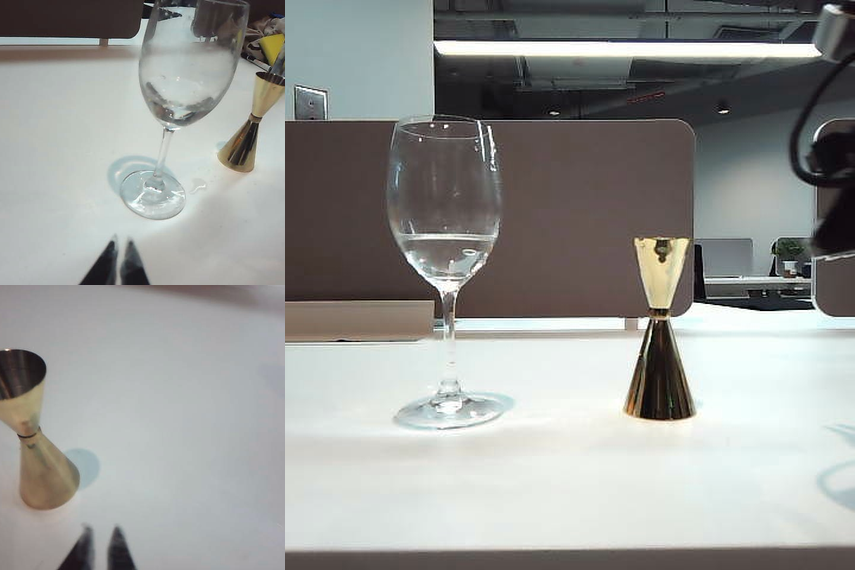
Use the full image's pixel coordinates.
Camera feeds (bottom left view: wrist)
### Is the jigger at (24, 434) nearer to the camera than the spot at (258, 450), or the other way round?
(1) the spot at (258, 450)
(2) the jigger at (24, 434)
(2) the jigger at (24, 434)

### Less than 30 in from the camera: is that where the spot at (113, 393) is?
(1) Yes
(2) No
(1) Yes

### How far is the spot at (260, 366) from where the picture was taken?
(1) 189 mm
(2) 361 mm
(2) 361 mm

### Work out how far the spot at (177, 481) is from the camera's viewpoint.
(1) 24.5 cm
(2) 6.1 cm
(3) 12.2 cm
(1) 24.5 cm

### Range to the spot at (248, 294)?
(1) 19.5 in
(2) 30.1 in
(1) 19.5 in

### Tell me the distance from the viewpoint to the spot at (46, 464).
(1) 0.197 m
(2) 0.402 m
(1) 0.197 m

